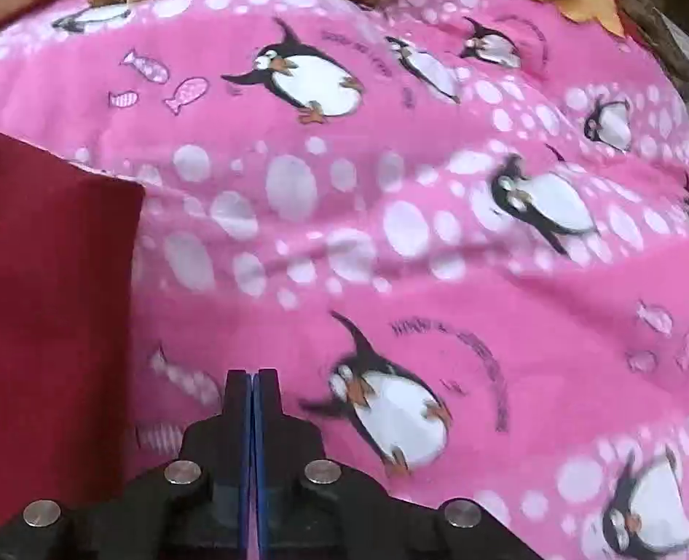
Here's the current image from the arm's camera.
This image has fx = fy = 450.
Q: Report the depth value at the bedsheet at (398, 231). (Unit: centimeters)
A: 16.5 cm
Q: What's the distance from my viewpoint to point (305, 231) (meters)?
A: 0.164 m
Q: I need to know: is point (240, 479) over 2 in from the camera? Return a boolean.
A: true
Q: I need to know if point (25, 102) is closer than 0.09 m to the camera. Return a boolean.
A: false
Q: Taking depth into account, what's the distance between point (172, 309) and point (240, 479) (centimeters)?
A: 6.8 cm
